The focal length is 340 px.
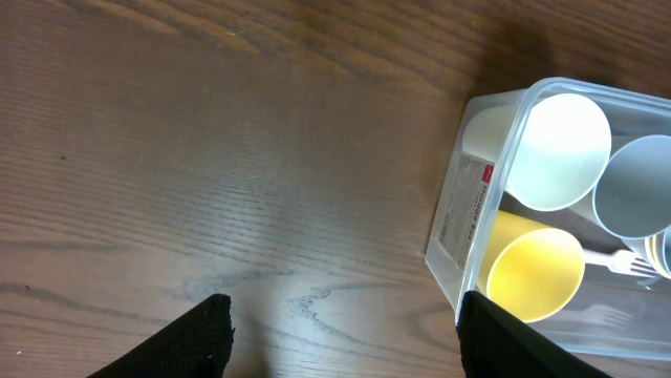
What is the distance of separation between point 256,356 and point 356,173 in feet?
0.680

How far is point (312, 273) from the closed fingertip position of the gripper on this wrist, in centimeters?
23.1

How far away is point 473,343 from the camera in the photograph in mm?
74

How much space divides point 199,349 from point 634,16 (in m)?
0.408

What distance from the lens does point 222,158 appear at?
28.3 cm

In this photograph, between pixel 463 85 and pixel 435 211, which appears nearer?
pixel 463 85

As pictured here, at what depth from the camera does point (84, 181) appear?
10.78 inches

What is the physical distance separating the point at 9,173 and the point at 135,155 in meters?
0.096

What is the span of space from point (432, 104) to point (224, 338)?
0.256 m

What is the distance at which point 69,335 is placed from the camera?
30.7cm

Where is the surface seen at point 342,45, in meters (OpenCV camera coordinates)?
(0.004, -0.115, 0.272)

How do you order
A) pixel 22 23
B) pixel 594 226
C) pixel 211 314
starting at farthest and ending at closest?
1. pixel 594 226
2. pixel 22 23
3. pixel 211 314

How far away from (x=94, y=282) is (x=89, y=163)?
108 millimetres

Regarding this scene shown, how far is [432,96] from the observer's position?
0.955 feet

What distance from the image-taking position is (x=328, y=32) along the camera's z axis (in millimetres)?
268

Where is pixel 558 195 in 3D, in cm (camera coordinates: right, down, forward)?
(15.1, 0.4, 23.2)

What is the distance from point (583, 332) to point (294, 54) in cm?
42.8

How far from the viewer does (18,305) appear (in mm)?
294

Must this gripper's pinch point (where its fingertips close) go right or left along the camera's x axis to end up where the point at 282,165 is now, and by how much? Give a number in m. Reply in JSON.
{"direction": "left", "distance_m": 0.046}

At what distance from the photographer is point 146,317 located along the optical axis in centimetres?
31.1

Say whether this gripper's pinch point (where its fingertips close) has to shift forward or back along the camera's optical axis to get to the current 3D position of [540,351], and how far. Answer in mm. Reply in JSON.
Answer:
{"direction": "back", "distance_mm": 35}

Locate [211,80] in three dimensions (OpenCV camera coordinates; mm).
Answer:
(-99, -86, 266)

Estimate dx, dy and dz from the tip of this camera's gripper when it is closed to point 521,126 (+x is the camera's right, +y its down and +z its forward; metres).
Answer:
(0.113, -0.072, 0.110)

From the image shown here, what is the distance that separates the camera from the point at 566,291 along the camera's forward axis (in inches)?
9.95

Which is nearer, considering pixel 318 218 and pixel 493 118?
pixel 493 118

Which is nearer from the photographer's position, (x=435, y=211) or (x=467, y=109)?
(x=467, y=109)

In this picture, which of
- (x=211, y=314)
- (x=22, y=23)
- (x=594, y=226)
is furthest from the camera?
(x=594, y=226)
